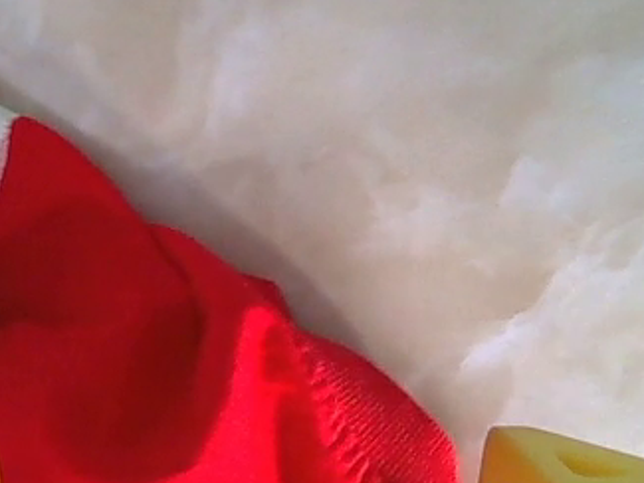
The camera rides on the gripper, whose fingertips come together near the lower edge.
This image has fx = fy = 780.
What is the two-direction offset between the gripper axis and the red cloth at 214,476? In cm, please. left by 0.4 cm; down by 2.9 cm
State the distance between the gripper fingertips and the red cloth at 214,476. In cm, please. around 3.8 cm
